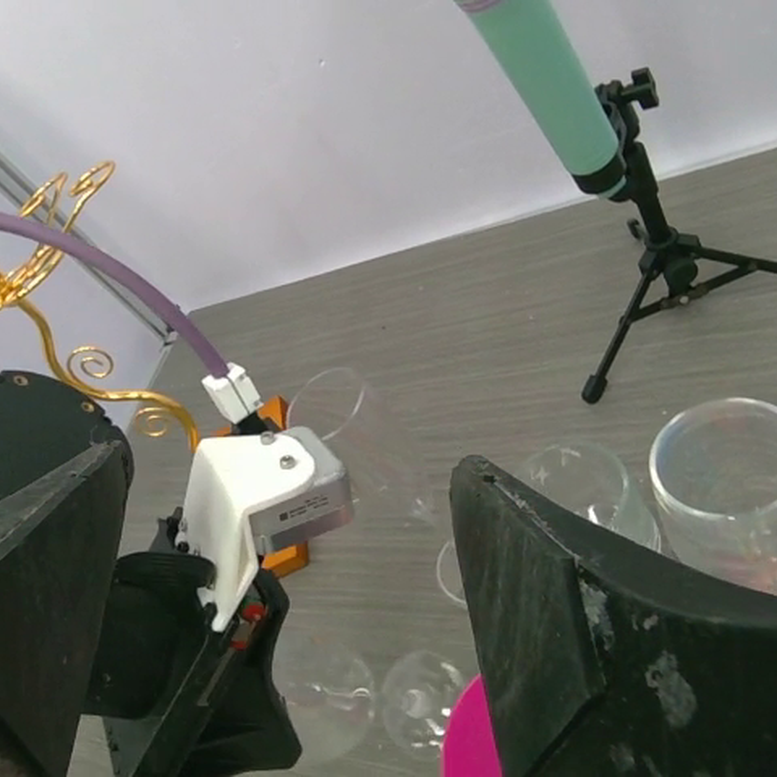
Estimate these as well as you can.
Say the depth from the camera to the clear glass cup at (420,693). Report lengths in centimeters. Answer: The depth at the clear glass cup at (420,693) is 48.7 cm.
